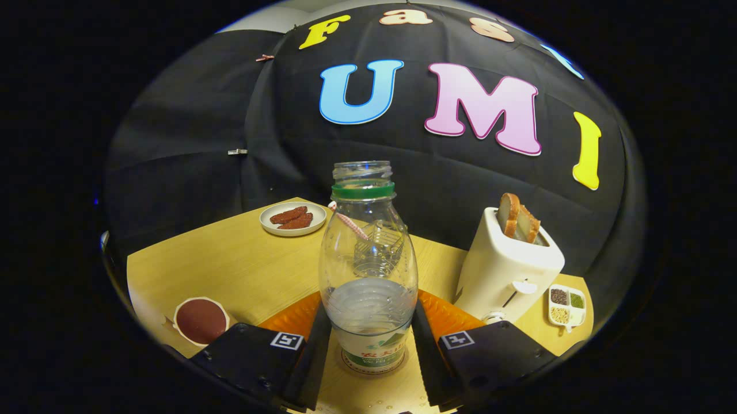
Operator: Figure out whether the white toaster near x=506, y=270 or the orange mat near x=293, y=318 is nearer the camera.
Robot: The orange mat.
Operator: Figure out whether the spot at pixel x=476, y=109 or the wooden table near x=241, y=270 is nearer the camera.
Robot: The wooden table near x=241, y=270.
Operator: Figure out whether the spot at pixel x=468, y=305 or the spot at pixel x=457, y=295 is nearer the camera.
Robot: The spot at pixel x=468, y=305.
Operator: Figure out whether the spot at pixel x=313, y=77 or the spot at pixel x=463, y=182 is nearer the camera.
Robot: The spot at pixel x=463, y=182.
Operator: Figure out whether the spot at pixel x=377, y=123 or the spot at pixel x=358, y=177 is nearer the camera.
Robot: The spot at pixel x=358, y=177.
